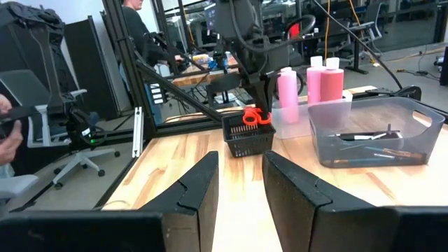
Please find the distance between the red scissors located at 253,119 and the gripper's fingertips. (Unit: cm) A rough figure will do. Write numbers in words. Thirty-nine centimetres.
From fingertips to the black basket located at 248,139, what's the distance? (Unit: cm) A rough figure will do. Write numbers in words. Thirty-eight centimetres.
